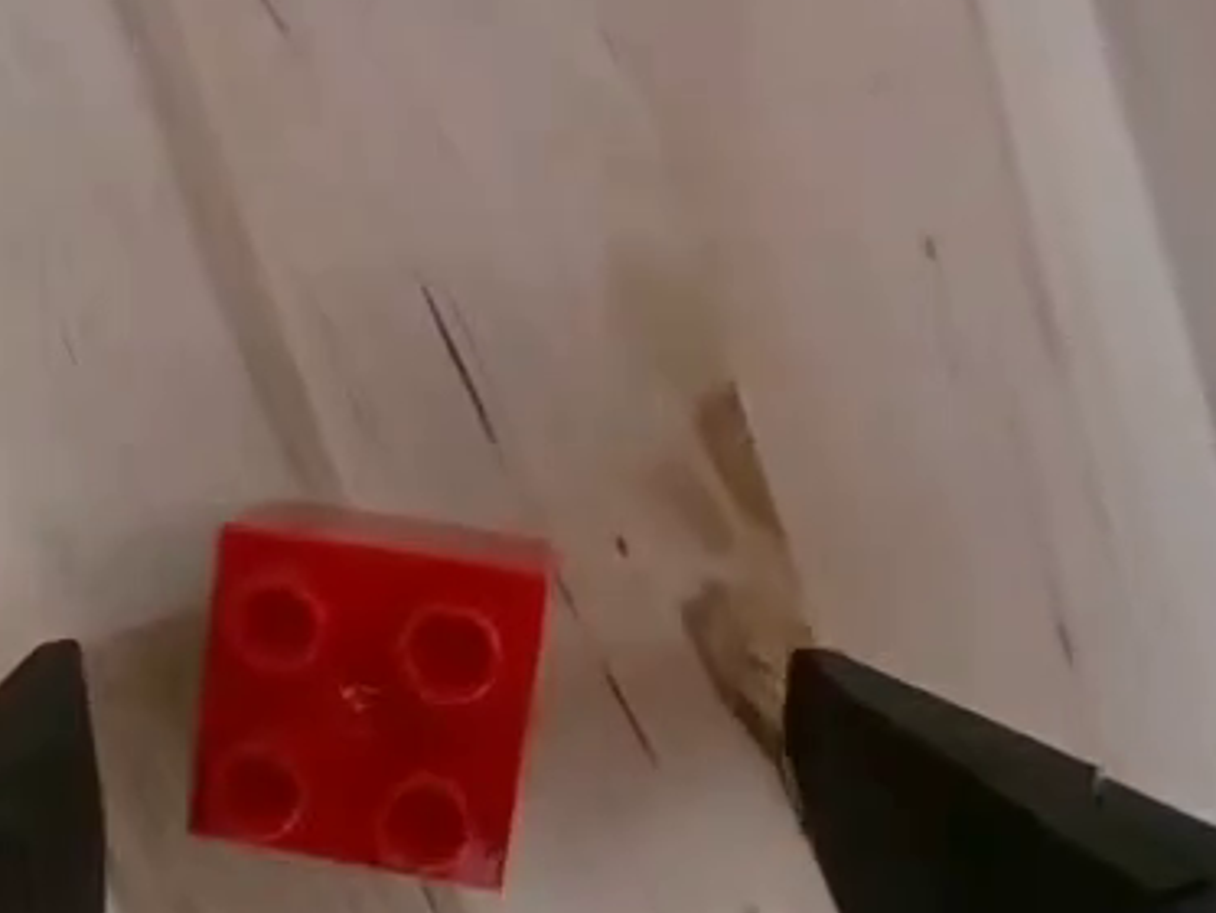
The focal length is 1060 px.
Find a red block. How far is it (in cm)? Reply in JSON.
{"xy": [376, 617], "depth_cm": 9.8}
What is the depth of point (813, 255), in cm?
10.9
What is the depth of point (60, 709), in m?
0.089
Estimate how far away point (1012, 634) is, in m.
0.111
